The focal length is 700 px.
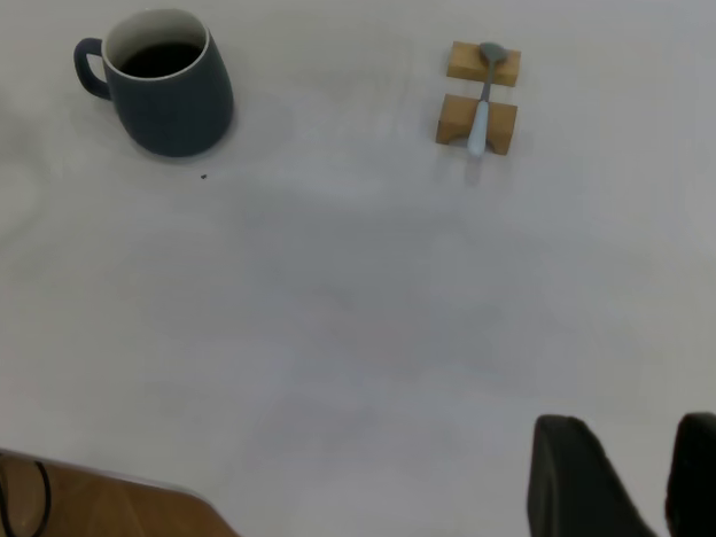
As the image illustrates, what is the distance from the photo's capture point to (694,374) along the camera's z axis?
19.19 inches

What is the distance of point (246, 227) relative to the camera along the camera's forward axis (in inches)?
21.48

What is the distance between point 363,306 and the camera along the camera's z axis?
512 mm

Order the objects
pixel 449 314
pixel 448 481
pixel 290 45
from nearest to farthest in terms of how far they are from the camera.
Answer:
pixel 448 481, pixel 449 314, pixel 290 45

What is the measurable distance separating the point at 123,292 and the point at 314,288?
141 mm

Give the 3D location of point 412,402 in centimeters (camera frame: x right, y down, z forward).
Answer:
(3.7, 9.1, 47.6)

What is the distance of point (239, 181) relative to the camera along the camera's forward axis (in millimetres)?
568

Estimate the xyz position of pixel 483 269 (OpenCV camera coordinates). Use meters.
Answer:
(0.095, 0.000, 0.528)

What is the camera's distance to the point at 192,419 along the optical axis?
0.469m

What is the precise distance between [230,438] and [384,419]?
104 mm

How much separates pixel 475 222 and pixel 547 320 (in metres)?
0.097

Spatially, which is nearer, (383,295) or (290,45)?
(383,295)

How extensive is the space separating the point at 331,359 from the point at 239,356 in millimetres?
65

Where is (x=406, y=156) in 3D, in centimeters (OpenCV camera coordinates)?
(4.1, -9.3, 58.1)

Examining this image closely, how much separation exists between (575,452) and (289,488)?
36.7cm

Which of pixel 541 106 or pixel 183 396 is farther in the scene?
pixel 541 106

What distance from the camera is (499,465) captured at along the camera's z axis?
17.92 inches

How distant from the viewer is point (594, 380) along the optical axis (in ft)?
1.590

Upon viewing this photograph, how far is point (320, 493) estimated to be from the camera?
445 mm

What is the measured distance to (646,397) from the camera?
0.479m

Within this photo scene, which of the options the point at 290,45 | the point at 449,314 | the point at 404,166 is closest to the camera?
the point at 449,314

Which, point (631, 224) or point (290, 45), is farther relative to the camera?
point (290, 45)

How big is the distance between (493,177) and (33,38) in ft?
1.434
